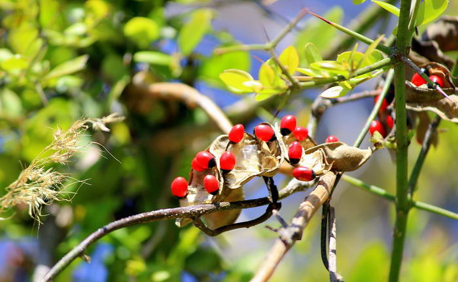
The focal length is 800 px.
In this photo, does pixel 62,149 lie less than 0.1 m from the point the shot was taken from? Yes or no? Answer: no
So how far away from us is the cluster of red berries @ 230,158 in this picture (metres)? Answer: 0.264 m
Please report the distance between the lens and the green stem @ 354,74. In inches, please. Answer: 9.7 in
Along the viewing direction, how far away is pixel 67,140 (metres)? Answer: 0.267 m
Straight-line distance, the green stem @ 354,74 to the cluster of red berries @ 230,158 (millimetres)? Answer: 50 mm
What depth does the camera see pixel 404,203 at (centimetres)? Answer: 31.5 cm
